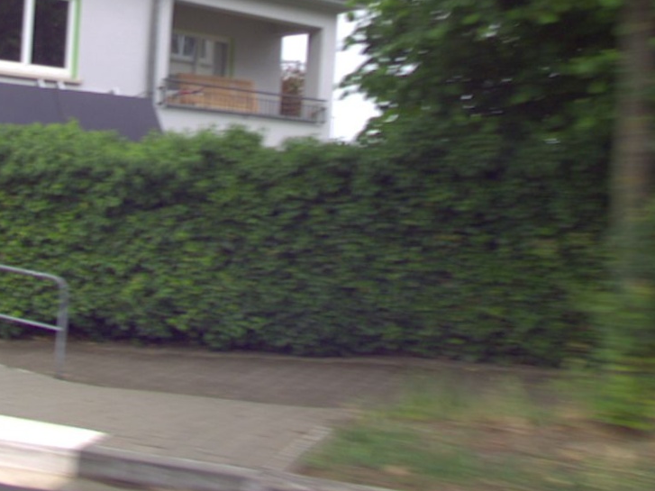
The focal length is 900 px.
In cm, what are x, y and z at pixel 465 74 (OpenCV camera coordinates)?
(138, -171, 964)

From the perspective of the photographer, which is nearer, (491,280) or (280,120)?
(491,280)

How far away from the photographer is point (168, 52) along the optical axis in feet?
48.3

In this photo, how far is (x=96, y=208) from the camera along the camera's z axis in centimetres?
1004

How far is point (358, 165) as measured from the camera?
32.5ft

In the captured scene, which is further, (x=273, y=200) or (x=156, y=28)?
(x=156, y=28)

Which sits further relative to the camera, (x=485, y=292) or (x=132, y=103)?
(x=132, y=103)

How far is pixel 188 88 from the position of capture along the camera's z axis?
662 inches

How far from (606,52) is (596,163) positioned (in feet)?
3.30

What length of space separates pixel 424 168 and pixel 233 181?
1994 mm

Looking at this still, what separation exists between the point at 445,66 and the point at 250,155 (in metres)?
2.28

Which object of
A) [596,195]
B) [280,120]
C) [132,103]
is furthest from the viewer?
[280,120]

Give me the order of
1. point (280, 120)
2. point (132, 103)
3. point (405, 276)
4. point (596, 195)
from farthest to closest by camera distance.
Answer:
point (280, 120)
point (132, 103)
point (405, 276)
point (596, 195)

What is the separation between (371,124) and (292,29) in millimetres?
6656

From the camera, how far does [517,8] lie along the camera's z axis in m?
8.74

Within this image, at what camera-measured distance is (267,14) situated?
1626 centimetres

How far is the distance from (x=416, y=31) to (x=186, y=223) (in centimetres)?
313

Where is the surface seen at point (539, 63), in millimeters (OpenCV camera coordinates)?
(1985, -1723, 9227)

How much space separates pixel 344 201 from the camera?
974 centimetres

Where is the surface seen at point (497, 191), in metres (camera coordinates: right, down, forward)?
(1.60, -0.52, 9.29)

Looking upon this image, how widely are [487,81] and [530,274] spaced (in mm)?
2663

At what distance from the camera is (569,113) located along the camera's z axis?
983 centimetres

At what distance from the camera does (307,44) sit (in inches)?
694
